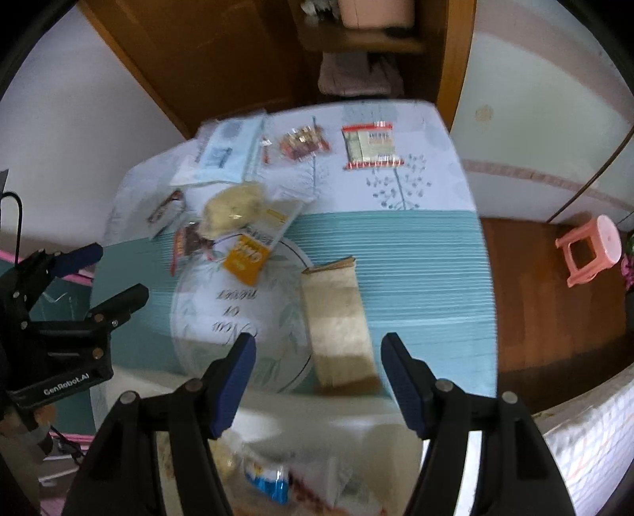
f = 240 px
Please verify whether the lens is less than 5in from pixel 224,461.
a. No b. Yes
a
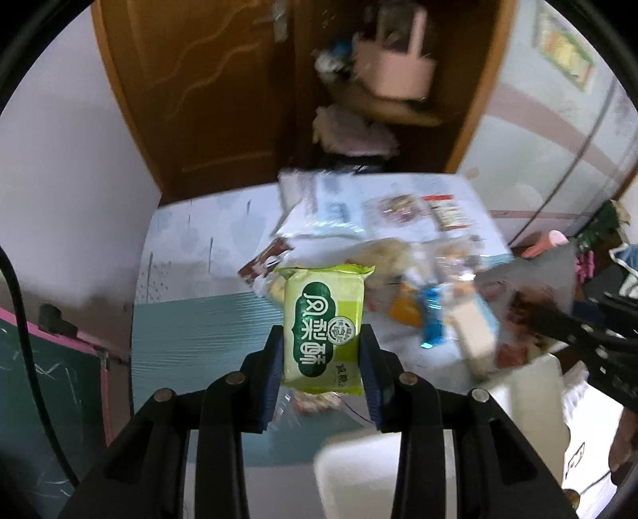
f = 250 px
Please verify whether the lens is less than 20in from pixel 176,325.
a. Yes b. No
a
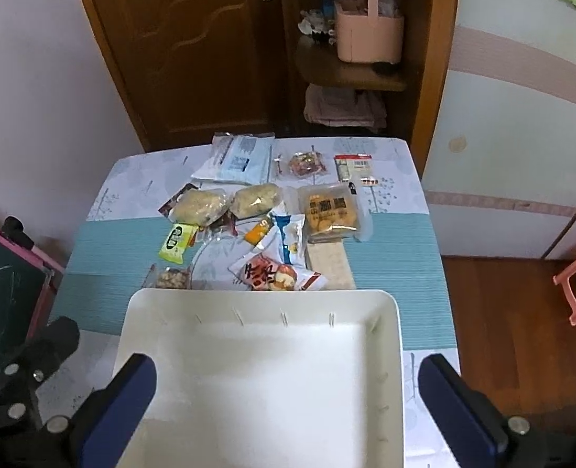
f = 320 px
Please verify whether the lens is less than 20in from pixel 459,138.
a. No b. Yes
a
